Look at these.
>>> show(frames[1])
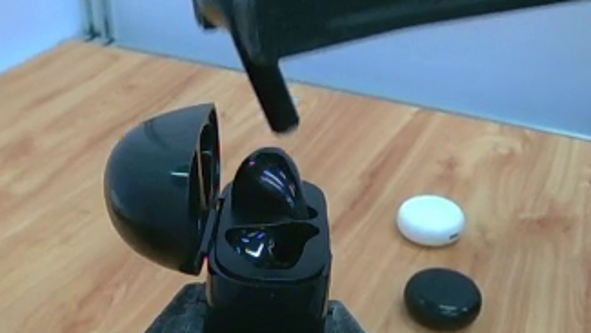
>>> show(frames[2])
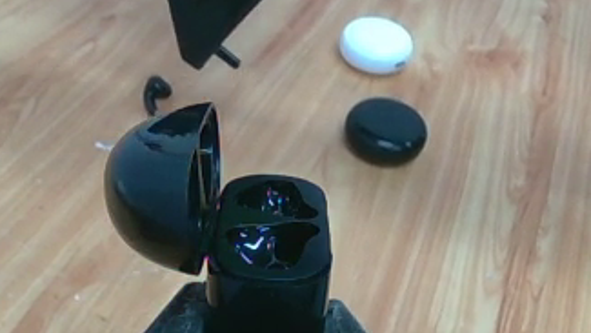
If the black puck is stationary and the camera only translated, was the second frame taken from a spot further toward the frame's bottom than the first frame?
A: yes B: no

A

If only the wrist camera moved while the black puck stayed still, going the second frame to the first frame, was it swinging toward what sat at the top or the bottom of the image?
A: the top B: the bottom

A

